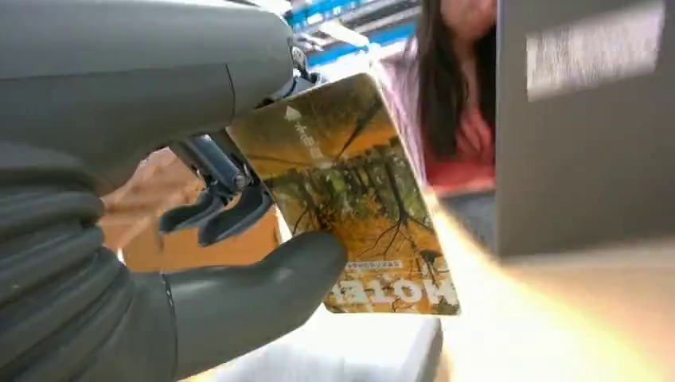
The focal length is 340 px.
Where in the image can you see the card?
(350, 198)

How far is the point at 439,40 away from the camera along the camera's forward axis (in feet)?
2.054
